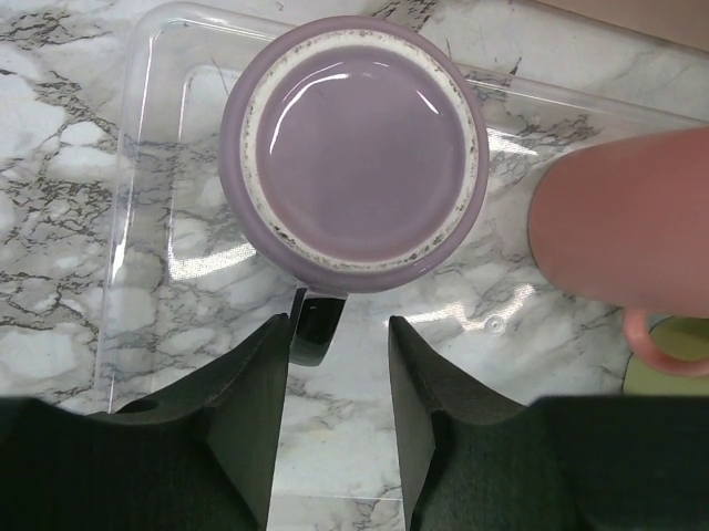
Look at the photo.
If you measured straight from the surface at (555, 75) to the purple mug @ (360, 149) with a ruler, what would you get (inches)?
6.4

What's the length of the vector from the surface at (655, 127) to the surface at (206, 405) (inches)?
10.6

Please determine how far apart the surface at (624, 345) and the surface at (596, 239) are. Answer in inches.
3.9

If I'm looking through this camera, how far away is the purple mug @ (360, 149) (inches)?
4.7

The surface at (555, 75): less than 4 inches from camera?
no

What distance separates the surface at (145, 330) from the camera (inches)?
8.1

